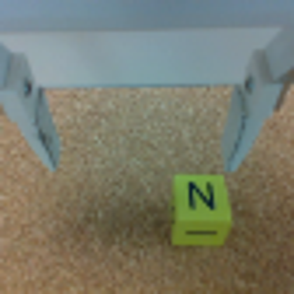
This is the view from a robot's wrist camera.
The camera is 23 centimeters above the table.
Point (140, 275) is 0 centimeters above the table.
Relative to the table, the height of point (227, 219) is 3 centimeters.
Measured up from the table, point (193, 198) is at 3 centimeters.
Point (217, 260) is 0 centimeters above the table.
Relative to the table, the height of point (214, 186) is 3 centimeters.
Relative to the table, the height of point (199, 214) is 3 centimeters.
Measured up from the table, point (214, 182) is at 3 centimeters.
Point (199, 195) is 3 centimeters above the table.
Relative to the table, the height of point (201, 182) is 3 centimeters.
